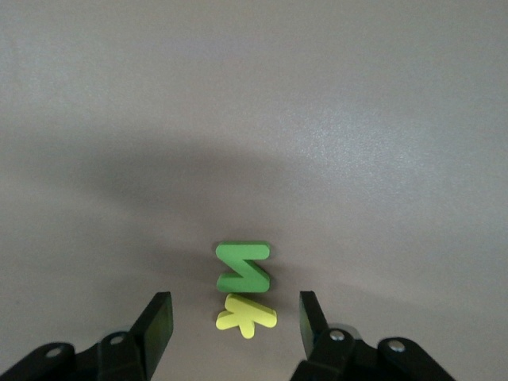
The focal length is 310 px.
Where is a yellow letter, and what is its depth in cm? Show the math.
Pixel: (247, 314)
Edge pixels: (223, 310), (272, 327)
Span in pixels = √((272 − 223)² + (327 − 310)²) = 52 px
True span ≈ 3.2 cm
Distance = focal length × true span ÷ span in pixels = 310 × 3.2 ÷ 52 = 19.1 cm
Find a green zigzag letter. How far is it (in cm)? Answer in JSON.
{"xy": [244, 266], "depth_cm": 18.3}
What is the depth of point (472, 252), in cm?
18.7
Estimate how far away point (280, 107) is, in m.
0.18
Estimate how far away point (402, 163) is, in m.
0.18
